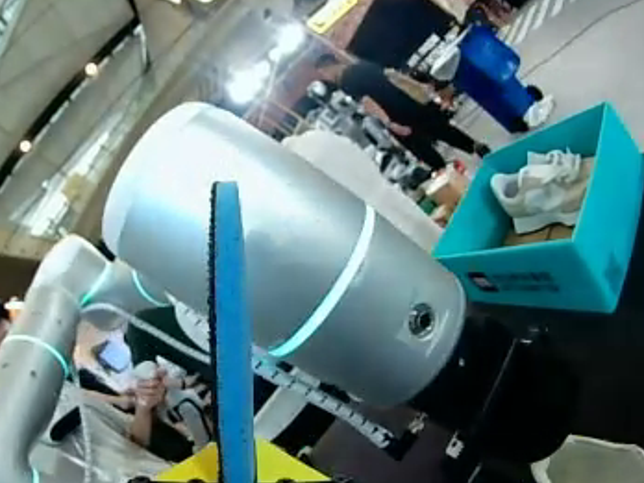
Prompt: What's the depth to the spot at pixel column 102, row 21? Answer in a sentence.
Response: In this image, the depth of the spot at pixel column 102, row 21 is roughly 4.53 metres.

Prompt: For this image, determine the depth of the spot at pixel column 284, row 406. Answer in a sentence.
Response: Measured from the camera, the spot at pixel column 284, row 406 is 1.41 metres away.

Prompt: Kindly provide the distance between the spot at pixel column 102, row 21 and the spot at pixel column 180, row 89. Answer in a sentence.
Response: distance from the spot at pixel column 102, row 21 to the spot at pixel column 180, row 89 is roughly 1.93 metres

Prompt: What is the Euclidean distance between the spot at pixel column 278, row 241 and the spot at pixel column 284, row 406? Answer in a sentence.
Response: In the real scene, the spot at pixel column 278, row 241 and the spot at pixel column 284, row 406 are separated by 1.40 metres, point to point.

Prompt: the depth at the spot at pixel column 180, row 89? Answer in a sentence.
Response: The spot at pixel column 180, row 89 appears at a camera distance of 6.16 metres.

